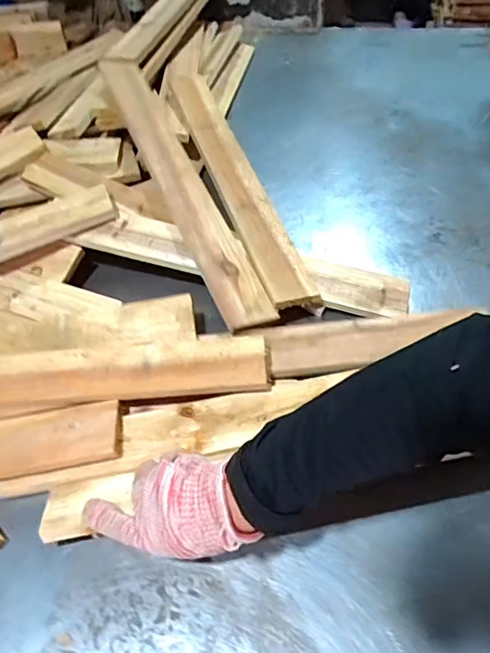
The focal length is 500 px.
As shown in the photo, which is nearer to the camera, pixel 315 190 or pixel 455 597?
pixel 455 597

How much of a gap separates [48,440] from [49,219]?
307 millimetres

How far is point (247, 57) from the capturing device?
42.13 inches

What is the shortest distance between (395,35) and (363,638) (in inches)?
45.73

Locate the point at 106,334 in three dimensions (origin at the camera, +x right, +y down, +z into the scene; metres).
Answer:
(-0.161, 0.009, 0.578)

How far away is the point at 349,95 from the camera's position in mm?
950

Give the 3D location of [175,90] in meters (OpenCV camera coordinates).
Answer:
(-0.115, -0.392, 0.827)

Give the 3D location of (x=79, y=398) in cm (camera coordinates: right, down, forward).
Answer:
(-17.4, 7.5, 52.2)

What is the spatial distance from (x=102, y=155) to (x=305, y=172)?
326mm

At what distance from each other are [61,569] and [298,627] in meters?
0.226

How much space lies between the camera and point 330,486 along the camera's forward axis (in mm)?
328

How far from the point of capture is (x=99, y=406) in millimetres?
519

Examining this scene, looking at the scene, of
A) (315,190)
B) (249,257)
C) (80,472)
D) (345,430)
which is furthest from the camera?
(315,190)

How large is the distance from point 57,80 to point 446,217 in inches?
31.73

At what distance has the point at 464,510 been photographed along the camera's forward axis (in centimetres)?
46.9

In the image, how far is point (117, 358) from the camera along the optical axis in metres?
0.540

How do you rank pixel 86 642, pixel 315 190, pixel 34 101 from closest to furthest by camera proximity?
pixel 86 642, pixel 315 190, pixel 34 101

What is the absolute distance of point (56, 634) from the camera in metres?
0.438

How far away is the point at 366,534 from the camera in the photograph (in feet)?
1.546

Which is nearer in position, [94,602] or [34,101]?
[94,602]

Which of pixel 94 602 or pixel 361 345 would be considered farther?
pixel 361 345

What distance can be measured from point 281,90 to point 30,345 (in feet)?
2.352

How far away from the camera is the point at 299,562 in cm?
46.0
